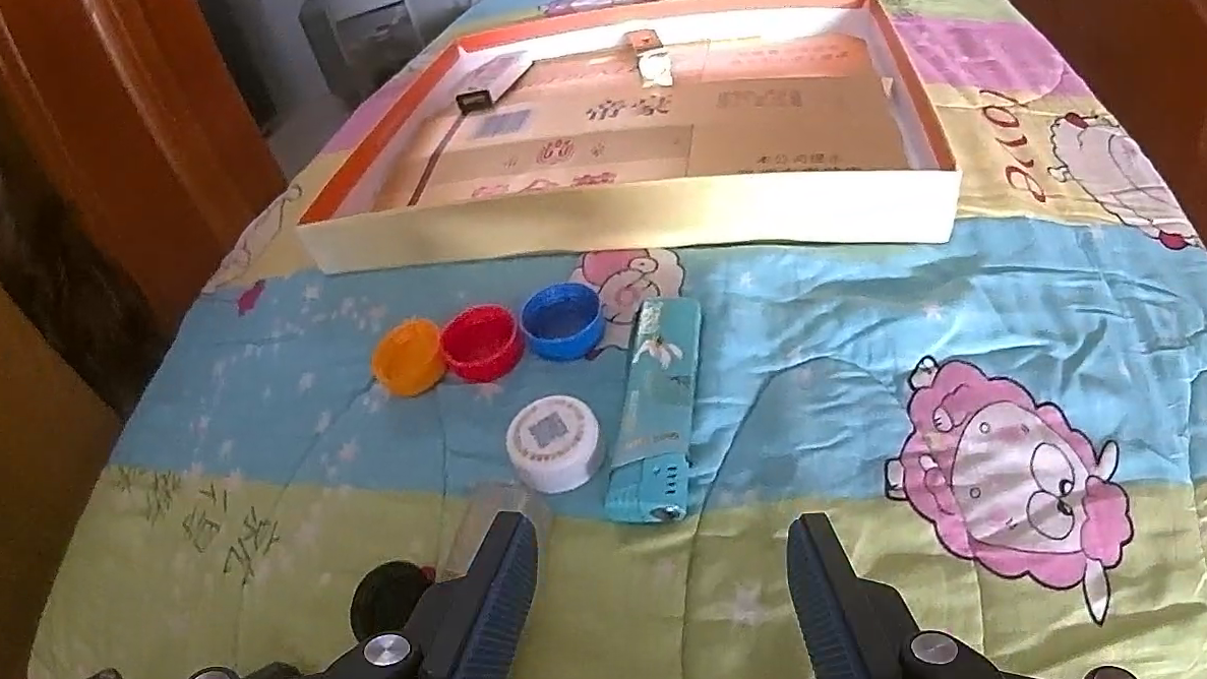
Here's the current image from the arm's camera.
Query: Estimate the width of the blue cap at (562, 322): is it below 7 cm?
Result: Yes.
Query: Imagine sliding the orange cap at (410, 363) to where the blue cap at (562, 322) is: how far left/right, up/down and forward/back does it go, by the camera's axes?
Result: 5.8 cm right; 1.5 cm up; 0.5 cm forward.
